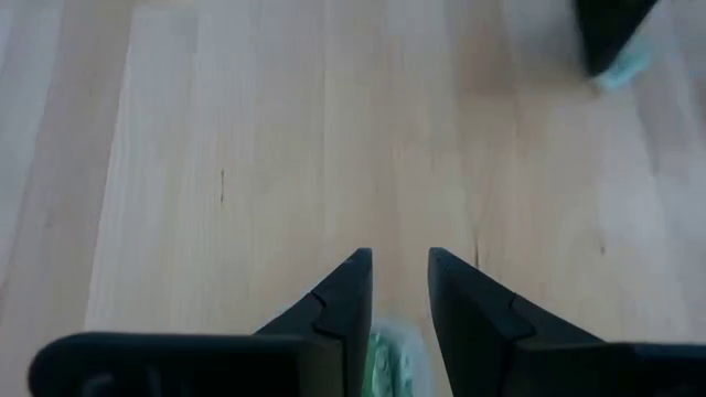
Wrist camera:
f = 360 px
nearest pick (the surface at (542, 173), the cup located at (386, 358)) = cup located at (386, 358)
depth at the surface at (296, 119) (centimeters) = 24.5
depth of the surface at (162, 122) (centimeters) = 23.7
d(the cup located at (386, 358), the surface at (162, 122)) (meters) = 0.204
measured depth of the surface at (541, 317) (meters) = 0.064
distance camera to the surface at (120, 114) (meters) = 0.237
